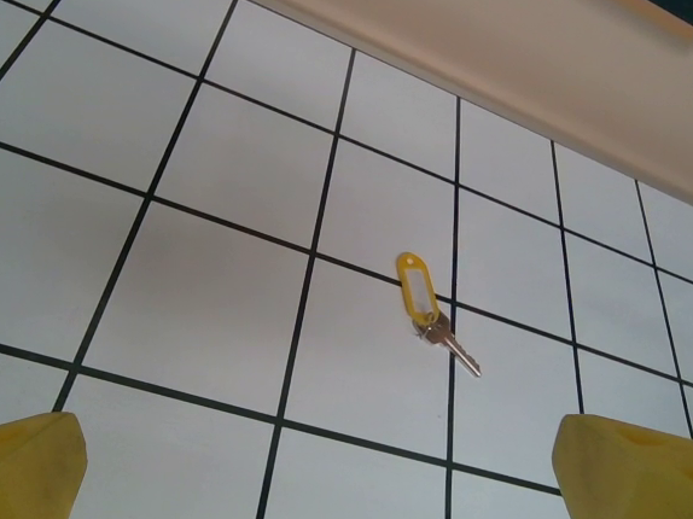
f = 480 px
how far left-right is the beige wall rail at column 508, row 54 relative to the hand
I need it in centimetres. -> Right 16.8 cm.
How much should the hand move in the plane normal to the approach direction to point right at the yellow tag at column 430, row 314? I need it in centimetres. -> Right 6.9 cm, then down 8.5 cm.
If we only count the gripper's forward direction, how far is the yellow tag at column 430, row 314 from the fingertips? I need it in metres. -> 0.178 m.
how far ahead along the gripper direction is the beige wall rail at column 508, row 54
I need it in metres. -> 0.385 m.
